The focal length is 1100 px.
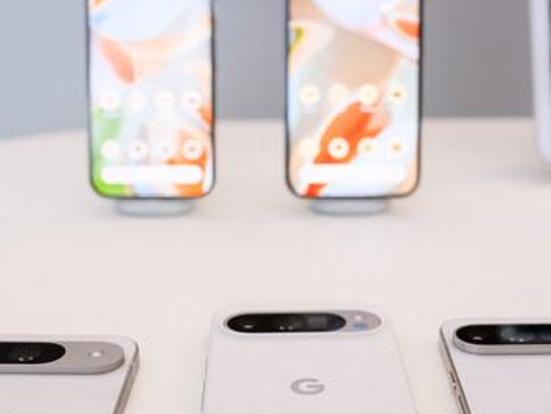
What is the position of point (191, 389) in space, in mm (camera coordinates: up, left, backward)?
(-84, 39, -507)

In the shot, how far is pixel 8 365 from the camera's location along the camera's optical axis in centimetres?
49

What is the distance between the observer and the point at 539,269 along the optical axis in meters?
0.67

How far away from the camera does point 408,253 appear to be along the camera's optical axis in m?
0.70

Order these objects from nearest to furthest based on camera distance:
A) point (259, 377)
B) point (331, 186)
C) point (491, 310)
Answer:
point (259, 377) → point (491, 310) → point (331, 186)

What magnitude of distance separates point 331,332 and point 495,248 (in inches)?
8.8

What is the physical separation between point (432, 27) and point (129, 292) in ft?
2.38

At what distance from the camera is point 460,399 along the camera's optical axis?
47 centimetres

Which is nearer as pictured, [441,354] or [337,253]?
[441,354]

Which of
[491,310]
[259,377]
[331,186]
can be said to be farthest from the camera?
[331,186]

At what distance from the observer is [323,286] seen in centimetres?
64

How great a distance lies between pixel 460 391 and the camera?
0.47 meters

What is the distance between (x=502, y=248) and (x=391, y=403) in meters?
0.28

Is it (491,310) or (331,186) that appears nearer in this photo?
(491,310)

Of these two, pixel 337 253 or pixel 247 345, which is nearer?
pixel 247 345

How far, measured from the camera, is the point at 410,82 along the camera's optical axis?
30.7 inches

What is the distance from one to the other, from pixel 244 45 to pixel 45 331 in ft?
2.46

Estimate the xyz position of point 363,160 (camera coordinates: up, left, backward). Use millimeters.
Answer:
(33, -63, -783)

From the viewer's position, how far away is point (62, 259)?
0.70 meters

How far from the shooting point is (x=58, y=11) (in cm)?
129

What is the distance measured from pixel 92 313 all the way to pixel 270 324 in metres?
0.12

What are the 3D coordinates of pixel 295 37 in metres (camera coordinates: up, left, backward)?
(0.12, -0.01, -0.79)

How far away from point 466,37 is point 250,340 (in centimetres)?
83
